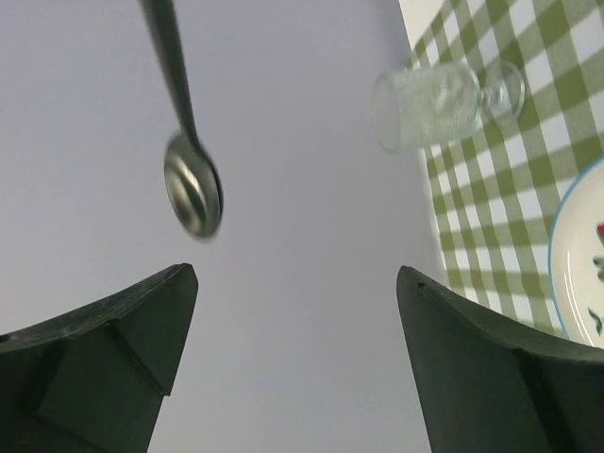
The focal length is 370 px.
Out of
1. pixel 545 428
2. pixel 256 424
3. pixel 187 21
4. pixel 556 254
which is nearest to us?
pixel 545 428

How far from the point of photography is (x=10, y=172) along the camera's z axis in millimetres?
476

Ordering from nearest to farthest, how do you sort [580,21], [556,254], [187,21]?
1. [580,21]
2. [556,254]
3. [187,21]

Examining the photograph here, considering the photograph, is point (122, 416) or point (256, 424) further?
point (256, 424)

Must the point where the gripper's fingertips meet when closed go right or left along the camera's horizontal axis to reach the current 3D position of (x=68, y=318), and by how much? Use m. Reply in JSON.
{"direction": "left", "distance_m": 0.053}

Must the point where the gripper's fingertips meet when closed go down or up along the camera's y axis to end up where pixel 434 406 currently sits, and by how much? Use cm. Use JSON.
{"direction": "down", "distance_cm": 3.2}

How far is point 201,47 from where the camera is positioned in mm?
512

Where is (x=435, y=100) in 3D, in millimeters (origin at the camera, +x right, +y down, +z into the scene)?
(103, -103, 293)

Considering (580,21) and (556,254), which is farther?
(556,254)

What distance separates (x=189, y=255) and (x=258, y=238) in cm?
9.3

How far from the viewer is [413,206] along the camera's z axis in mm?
516

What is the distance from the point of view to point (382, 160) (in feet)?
1.701

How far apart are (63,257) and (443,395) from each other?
1.689ft

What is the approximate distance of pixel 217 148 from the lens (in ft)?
1.646

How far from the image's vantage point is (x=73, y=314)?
0.298ft

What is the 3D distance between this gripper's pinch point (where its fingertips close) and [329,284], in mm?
356

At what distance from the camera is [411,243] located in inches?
20.16

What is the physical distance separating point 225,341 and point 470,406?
1.443ft

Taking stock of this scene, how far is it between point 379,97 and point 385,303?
0.915 ft

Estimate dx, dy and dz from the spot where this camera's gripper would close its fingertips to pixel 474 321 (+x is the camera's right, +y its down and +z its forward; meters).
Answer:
(0.044, 0.005, -0.063)

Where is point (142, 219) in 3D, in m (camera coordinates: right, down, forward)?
(-0.216, -0.014, 0.486)

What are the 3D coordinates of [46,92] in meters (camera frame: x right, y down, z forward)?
(-0.346, -0.184, 0.487)

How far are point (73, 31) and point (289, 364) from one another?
21.14 inches

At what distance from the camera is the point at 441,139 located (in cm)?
31.4

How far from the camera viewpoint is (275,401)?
0.480 metres

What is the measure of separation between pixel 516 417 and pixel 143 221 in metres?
0.494

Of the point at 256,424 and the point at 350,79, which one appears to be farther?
the point at 350,79
